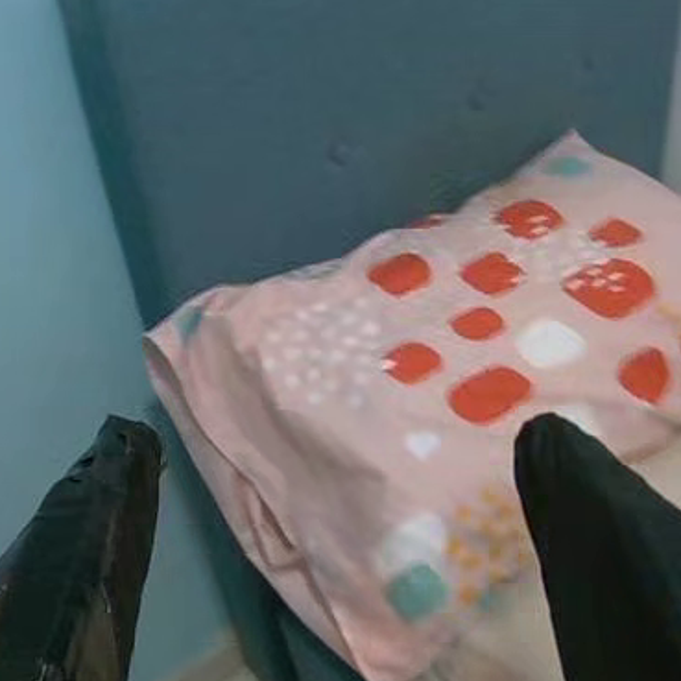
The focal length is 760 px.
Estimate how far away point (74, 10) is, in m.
0.61
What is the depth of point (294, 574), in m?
0.69
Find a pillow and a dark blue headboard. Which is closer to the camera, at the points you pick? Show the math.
Pillow: at (475, 379), depth ~ 64.6 cm
Dark blue headboard: at (364, 100), depth ~ 76.4 cm
Compare the depths: 64.6 < 76.4
Closer to the camera: pillow
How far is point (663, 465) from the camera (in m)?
0.69
